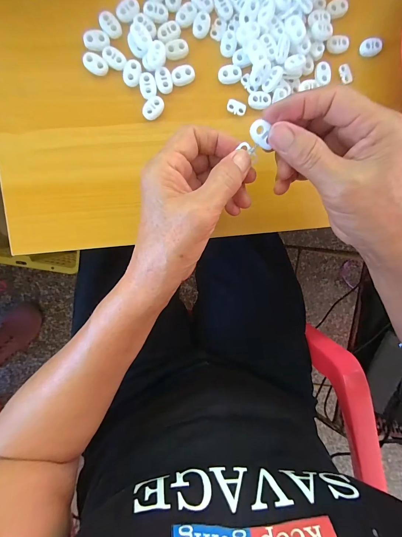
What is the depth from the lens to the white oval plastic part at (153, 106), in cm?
24.5
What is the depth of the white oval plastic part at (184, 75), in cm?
24.5
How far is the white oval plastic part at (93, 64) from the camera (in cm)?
23.6
